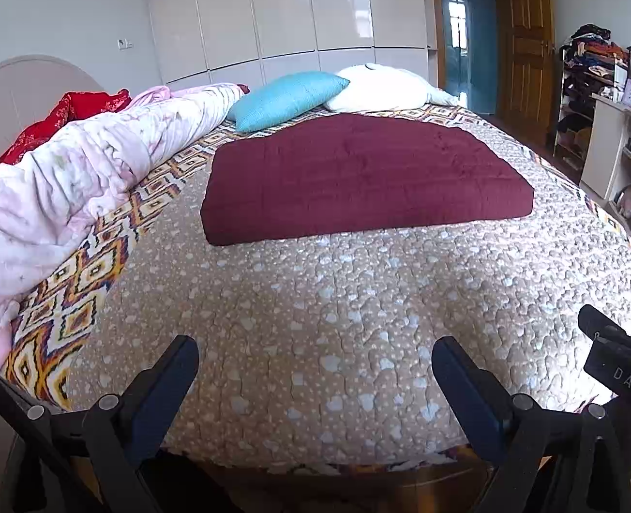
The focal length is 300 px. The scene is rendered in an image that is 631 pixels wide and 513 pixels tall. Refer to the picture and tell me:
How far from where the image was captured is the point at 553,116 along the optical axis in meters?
1.746

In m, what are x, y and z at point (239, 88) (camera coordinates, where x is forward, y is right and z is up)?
(1.276, -0.374, 0.828)

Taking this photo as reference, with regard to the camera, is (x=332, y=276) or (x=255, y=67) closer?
(x=332, y=276)

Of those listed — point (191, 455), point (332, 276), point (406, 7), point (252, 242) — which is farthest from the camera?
point (406, 7)

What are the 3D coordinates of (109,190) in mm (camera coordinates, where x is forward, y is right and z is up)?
(630, -539, 172)

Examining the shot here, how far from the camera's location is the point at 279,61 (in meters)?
1.908

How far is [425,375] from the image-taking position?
9.47 inches

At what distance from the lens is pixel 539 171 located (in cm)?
52.0

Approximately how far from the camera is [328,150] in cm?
47.6

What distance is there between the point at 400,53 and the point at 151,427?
8.188ft

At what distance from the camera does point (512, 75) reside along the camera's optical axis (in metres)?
2.189

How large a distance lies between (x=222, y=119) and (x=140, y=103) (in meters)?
0.444

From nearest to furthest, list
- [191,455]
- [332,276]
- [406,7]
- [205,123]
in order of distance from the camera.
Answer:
[191,455] < [332,276] < [205,123] < [406,7]

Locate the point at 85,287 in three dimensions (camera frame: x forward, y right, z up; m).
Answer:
(0.405, -0.401, -0.055)

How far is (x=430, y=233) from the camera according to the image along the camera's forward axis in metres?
0.399

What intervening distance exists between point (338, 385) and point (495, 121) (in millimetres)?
3494

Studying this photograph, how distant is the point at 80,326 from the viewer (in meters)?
0.341

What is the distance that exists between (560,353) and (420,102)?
1.036 m

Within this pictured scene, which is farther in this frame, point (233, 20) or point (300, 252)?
point (233, 20)

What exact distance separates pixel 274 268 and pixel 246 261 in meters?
0.049

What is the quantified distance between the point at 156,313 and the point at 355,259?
0.264 metres

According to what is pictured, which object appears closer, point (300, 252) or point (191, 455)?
point (191, 455)

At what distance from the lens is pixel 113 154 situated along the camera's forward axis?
2.057ft
